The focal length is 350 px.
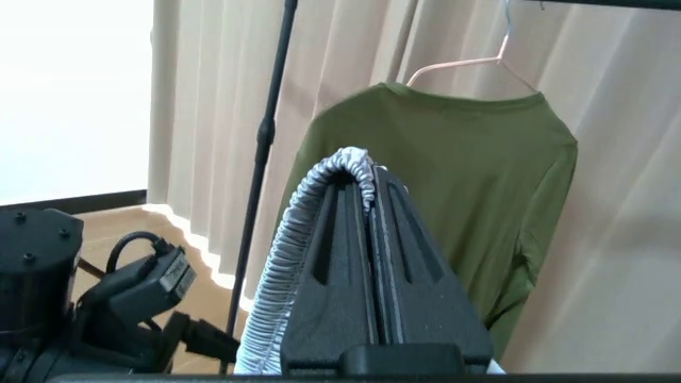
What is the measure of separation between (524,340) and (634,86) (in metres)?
0.453

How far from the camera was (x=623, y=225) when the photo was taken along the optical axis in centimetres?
51.0

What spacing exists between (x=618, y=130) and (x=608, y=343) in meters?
0.341

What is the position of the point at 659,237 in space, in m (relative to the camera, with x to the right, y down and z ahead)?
(0.457, 0.062, 0.489)

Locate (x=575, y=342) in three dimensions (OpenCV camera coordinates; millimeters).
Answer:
(401, 251, 582)

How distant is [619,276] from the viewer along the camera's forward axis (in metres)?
0.526

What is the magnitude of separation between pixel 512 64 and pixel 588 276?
1.186ft

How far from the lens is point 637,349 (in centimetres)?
53.2

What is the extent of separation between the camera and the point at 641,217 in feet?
1.626

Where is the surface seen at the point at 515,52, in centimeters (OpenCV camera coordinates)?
(28.0, -22.5, 54.4)

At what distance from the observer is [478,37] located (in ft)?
1.866

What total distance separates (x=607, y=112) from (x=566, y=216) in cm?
16.6

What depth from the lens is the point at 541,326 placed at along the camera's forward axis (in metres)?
0.608

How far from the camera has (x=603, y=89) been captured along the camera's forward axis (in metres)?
0.491

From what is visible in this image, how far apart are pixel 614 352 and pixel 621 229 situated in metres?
0.208

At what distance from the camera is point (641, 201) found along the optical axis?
49.2 centimetres

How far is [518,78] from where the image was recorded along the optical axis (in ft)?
1.807

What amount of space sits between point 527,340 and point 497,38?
533mm
